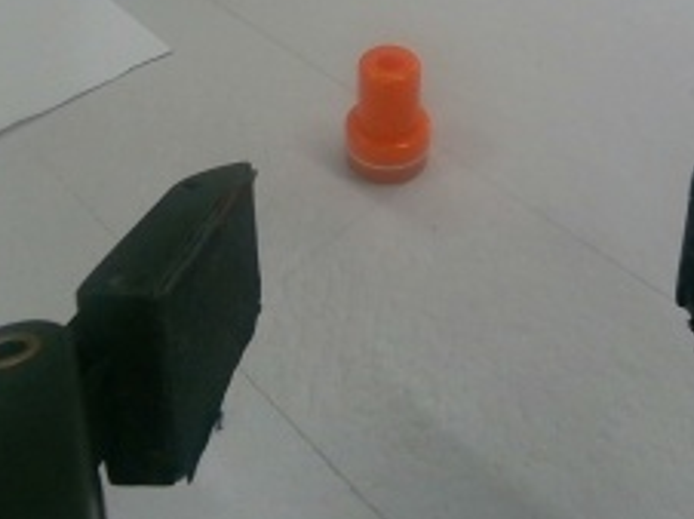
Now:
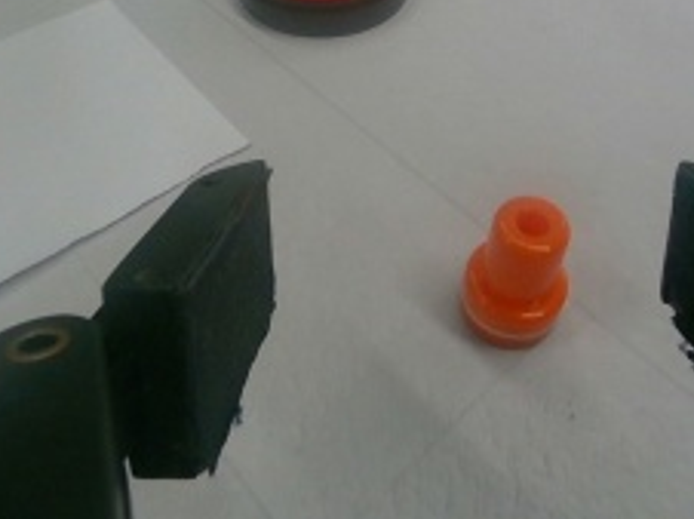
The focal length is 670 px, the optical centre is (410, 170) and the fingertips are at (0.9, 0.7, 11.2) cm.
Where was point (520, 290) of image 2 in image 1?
[388, 126]
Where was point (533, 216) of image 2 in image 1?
[390, 57]
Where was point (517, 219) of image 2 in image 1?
[377, 60]
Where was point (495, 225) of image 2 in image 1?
[361, 72]
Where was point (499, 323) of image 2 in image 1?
[373, 158]
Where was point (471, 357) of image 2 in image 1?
[353, 191]
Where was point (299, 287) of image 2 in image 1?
[210, 148]
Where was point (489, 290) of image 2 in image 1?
[364, 131]
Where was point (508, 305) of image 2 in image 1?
[379, 141]
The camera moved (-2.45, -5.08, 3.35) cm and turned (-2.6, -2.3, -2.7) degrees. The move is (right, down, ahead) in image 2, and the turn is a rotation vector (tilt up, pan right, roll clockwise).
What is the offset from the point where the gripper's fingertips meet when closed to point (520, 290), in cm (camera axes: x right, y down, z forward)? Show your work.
Match in image 1: (388, 126)
Lens distortion: small
Without the rotation = (388, 126) rotated by (2.6, 2.3, 2.7) degrees = (418, 95)
Parallax in y = 95 - 290 = -195 px
Pixels from centre = 95 - 170 = -75 px
Depth = (focal length * move down - pixels from centre * move ahead) / parallax = (670 * (-5.08) - (-75) * 3.35) / (-195) = (-3403.6 - (-251.25)) / (-195) = -3152.35 / (-195) = 16.2 cm
Right of the camera = (x - centre x) * depth / focal length = (520 - 410) * 16.2 / 670 = 2.7 cm
Down from the camera = (y - centre y) * depth / focal length = (290 - 170) * 16.2 / 670 = 2.9 cm
From the fingertips = (right, down, depth) - fingertips = (2.7, 2.9, 16.2) - (0.9, 0.7, 11.2) = (1.8, 2.2, 5.0) cm
Between the fingers? no
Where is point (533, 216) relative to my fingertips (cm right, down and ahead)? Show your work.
Match in image 1: (390, 57)
Lens distortion: small
Without the rotation = (390, 57) rotated by (2.6, 2.3, 2.7) degrees = (423, 25)
Parallax in y = 25 - 216 = -191 px
Pixels from centre = 25 - 170 = -145 px
Depth = (focal length * move down - pixels from centre * move ahead) / parallax = (670 * (-5.08) - (-145) * 3.35) / (-191) = (-3403.6 - (-485.75)) / (-191) = -2917.85 / (-191) = 15.3 cm
Right of the camera = (x - centre x) * depth / focal length = (533 - 410) * 15.3 / 670 = 2.8 cm
Down from the camera = (y - centre y) * depth / focal length = (216 - 170) * 15.3 / 670 = 1.1 cm
From the fingertips = (right, down, depth) - fingertips = (2.8, 1.1, 15.3) - (0.9, 0.7, 11.2) = (1.9, 0.4, 4.1) cm
Between the fingers? no
